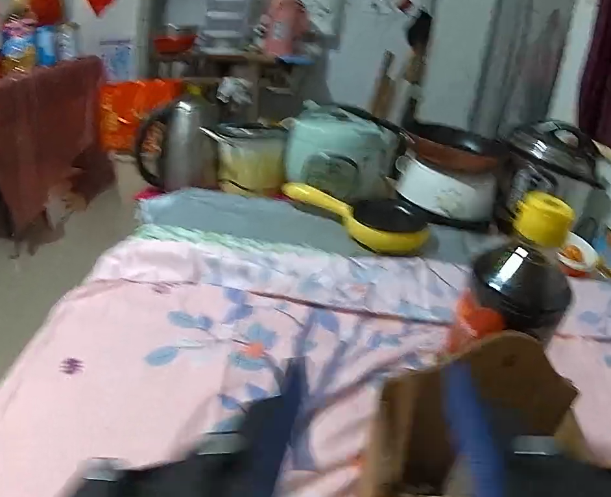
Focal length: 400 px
[request] Is pixel (x=386, y=159) located more distant from the camera compared to pixel (x=498, y=452)?
[reply] Yep
[request] In this picture, how far from the camera is pixel (x=549, y=214) (centimeters)? A rough figure will do. Digits only.
[reply] 20
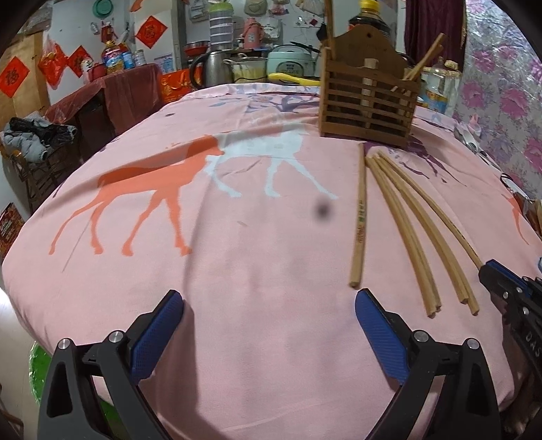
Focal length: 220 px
[request] Is pixel (x=418, y=125) located more distant from the camera compared to pixel (x=266, y=207)?
[reply] Yep
[request] In this picture, how far from the camera is pixel (x=276, y=221) (centimeters)? A rough figure will do. Digits only.
[reply] 16
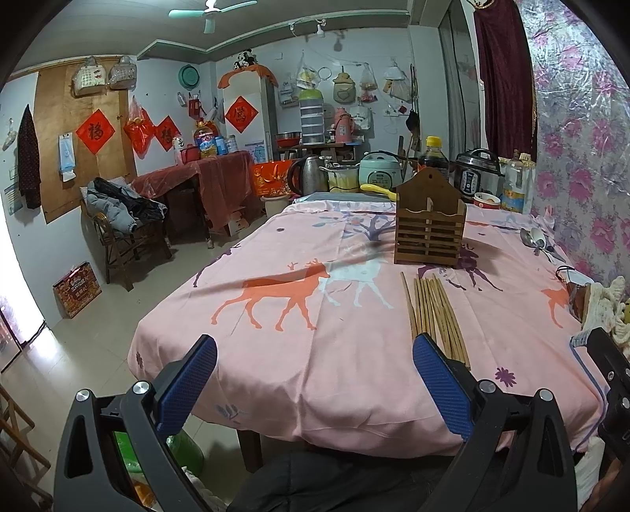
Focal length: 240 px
[request] Is pixel (x=171, y=351) located more distant from the camera compared to pixel (x=330, y=395)?
[reply] Yep
[request] In this picture, how far from the camera is pixel (x=185, y=279) (centimeters)? A rough figure will do. Digits only.
[reply] 155
